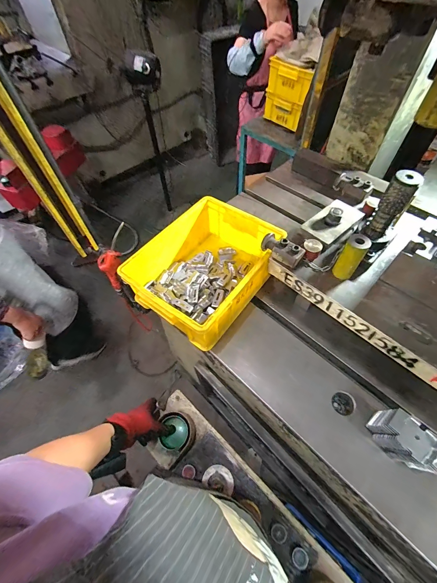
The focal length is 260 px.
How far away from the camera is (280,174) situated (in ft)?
3.242

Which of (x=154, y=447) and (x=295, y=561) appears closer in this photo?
(x=295, y=561)

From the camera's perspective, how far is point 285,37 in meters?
1.189

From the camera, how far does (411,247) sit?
1.589ft

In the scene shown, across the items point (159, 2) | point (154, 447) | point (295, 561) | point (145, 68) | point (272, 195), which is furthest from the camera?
point (159, 2)

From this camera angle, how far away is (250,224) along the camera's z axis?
26.44 inches

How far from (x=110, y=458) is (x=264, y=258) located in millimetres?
514

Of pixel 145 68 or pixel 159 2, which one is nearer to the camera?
pixel 145 68

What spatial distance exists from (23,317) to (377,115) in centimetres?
128.8

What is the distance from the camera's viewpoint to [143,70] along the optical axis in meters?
1.463

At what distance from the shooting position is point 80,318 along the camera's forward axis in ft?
5.099

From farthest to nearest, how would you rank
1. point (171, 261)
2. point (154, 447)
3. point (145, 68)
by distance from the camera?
point (145, 68)
point (171, 261)
point (154, 447)

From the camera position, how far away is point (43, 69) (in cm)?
172.0

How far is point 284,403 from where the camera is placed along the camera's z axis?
577 mm

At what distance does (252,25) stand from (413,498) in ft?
6.996

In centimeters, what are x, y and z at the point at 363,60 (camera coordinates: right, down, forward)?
(40.6, -64.4, 72.5)

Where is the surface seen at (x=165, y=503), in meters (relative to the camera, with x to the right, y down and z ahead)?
(-0.053, 0.212, 0.259)

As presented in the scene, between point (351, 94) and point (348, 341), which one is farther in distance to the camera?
point (351, 94)

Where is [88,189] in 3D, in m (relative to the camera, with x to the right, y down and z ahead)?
(-1.057, -0.828, 2.119)

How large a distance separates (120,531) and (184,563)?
6.6 cm

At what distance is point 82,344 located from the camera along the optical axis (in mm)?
1614

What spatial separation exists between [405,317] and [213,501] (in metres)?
0.455

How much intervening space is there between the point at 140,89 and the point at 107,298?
1.349 metres
